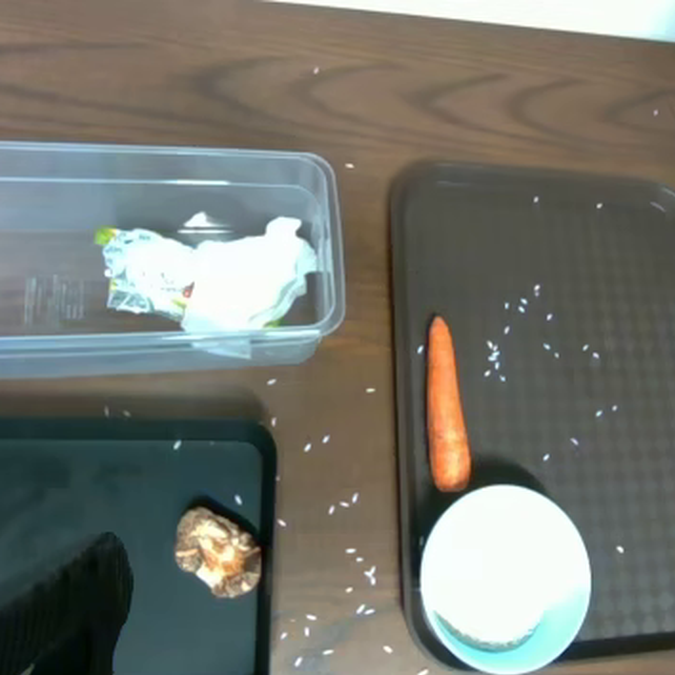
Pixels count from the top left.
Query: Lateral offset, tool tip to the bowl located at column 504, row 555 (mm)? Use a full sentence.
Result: I need to move sideways to line up with the bowl, and the move is 56mm right.
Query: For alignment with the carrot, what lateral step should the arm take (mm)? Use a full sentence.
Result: Laterally, the carrot lies away from the gripper tips by 14mm right.
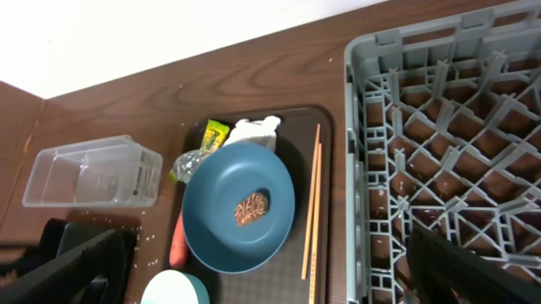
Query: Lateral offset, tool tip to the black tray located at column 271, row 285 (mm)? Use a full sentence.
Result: I need to move sideways to line up with the black tray, and the move is 4mm right.
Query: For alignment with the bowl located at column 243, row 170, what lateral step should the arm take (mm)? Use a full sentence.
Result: Laterally, the bowl located at column 243, row 170 lies away from the gripper tips by 46mm left.
